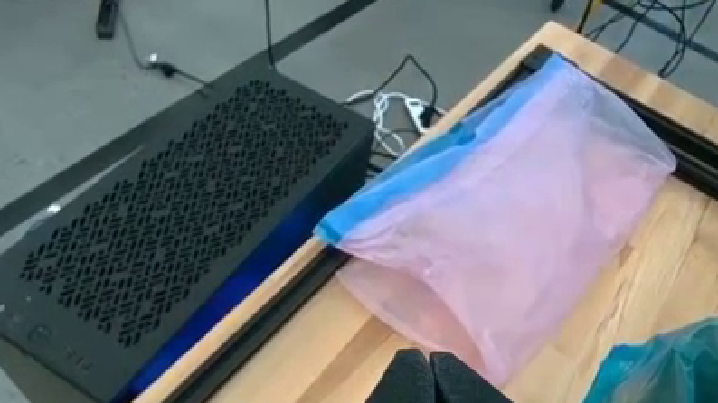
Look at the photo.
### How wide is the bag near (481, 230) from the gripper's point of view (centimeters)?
~22.4 cm.

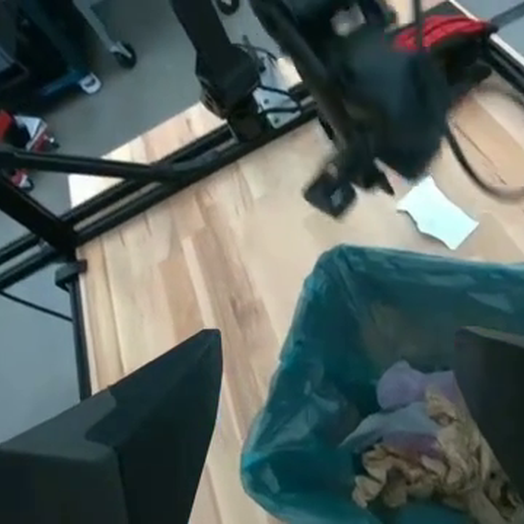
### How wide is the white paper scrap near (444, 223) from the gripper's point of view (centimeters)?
~5.7 cm.

